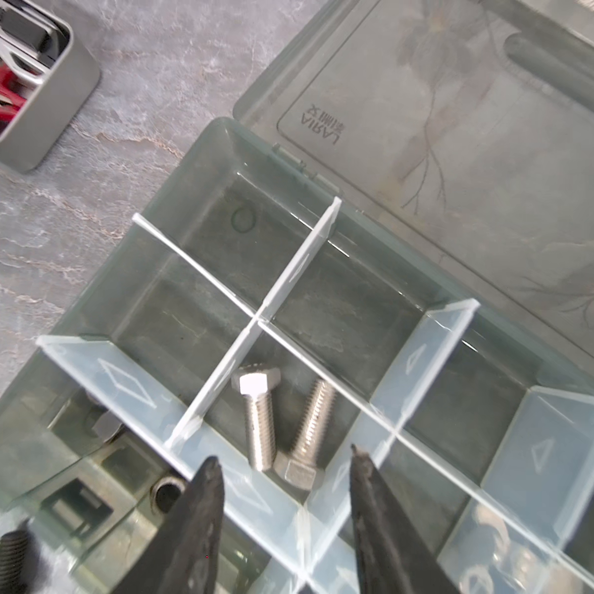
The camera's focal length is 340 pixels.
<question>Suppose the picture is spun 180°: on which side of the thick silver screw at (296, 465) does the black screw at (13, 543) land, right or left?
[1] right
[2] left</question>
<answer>[1]</answer>
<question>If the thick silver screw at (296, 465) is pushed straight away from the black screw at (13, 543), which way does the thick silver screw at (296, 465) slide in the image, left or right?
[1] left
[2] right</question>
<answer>[2]</answer>
